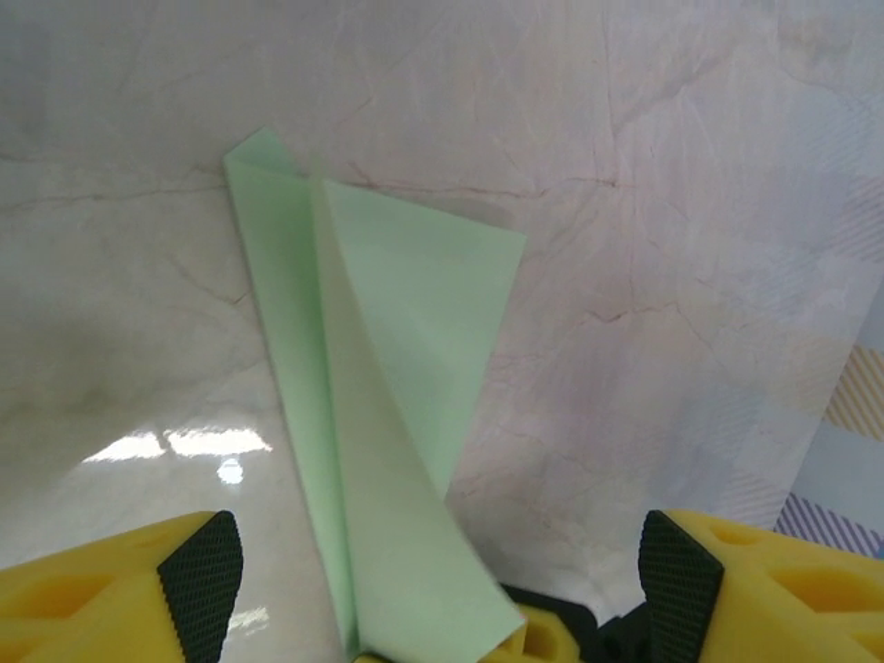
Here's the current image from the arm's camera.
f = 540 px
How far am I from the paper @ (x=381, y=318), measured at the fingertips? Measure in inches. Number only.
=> 2.4
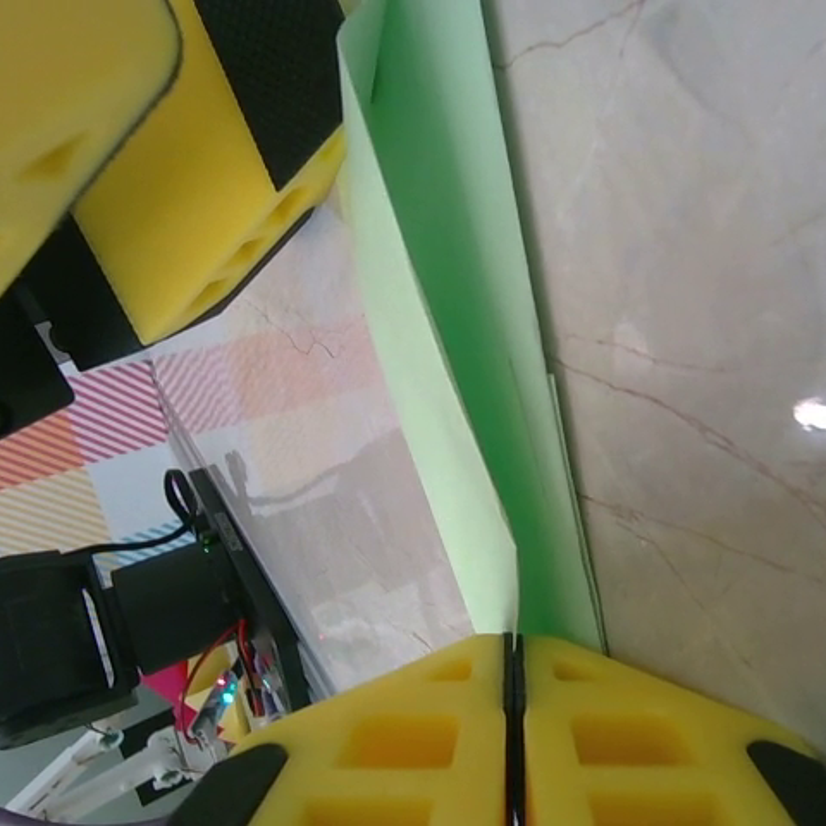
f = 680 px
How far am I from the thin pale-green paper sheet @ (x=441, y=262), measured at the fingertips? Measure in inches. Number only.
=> 2.2
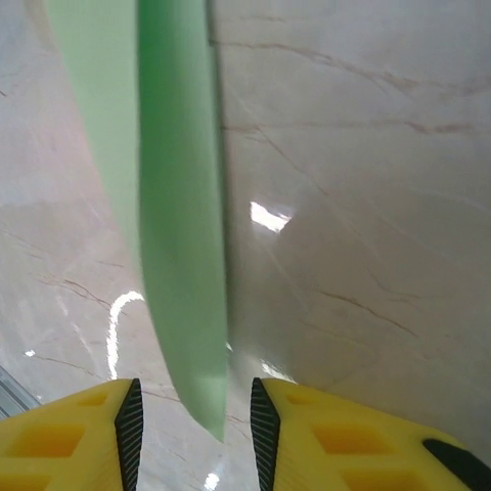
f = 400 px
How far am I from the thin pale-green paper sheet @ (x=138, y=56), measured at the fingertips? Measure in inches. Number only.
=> 3.1
